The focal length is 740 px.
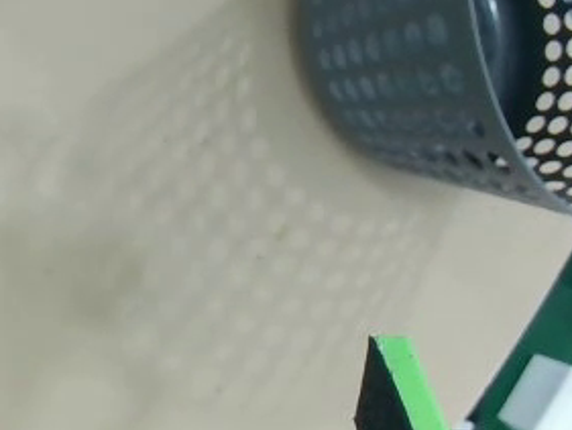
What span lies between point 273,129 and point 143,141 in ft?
0.28

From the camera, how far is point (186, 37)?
442 millimetres

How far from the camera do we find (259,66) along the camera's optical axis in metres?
0.47

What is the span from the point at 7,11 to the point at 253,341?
0.26 m

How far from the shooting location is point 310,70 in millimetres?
467

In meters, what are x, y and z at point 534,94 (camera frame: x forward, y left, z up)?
(0.536, -0.191, 0.087)

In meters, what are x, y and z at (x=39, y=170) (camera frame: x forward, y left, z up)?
(0.408, 0.141, 0.025)

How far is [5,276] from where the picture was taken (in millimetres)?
403

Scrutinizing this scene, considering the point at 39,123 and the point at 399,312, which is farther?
the point at 399,312

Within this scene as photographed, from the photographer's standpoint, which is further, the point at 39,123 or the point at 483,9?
the point at 483,9

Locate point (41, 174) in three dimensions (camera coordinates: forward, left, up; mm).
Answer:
(408, 140, 23)

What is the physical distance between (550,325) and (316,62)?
1.46 meters

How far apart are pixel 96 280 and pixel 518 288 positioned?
0.34m

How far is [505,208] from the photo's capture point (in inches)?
22.29

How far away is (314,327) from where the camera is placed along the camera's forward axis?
0.50 metres

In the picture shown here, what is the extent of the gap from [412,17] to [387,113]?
7.9cm

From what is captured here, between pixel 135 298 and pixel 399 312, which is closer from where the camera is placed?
pixel 135 298

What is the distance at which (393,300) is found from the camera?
0.52 meters

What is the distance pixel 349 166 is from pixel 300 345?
4.89 inches

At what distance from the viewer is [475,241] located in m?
0.55

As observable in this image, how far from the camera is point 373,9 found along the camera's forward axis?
14.34 inches
